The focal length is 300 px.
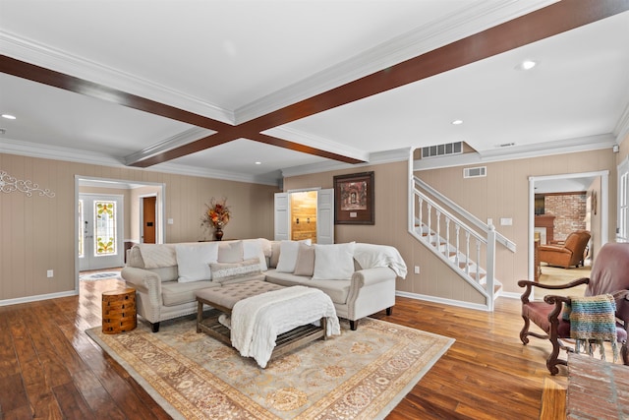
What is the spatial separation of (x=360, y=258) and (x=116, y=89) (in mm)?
3365

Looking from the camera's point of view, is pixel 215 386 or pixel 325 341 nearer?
pixel 215 386

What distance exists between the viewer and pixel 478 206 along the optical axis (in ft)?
17.5

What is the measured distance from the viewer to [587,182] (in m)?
7.79

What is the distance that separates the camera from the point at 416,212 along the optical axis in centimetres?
576

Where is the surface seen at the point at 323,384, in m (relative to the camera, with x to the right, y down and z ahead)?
(0.07, 1.35, 2.33)

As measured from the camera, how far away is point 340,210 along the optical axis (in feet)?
19.6

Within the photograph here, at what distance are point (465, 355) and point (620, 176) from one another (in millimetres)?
3198

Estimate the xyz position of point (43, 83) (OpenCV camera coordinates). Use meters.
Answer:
(-2.13, -1.00, 2.36)

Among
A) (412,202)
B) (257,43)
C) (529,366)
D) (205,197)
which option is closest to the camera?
(257,43)

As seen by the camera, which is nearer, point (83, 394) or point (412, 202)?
point (83, 394)

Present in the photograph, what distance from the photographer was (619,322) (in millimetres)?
2359

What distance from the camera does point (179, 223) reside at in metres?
6.49

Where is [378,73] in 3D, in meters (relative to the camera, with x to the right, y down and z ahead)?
(0.47, -1.00, 2.20)

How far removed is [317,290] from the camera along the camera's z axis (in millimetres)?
3248

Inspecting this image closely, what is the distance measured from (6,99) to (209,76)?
2196 mm

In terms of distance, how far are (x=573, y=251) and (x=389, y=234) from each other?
534 cm

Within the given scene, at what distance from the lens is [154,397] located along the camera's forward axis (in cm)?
215

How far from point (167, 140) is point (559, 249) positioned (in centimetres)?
899

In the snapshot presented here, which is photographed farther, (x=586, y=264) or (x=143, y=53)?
(x=586, y=264)

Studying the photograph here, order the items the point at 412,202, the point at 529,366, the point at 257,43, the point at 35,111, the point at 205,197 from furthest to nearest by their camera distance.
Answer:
the point at 205,197 > the point at 412,202 > the point at 35,111 > the point at 529,366 > the point at 257,43

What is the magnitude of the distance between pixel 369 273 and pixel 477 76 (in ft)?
7.44

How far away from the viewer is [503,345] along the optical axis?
10.0 ft
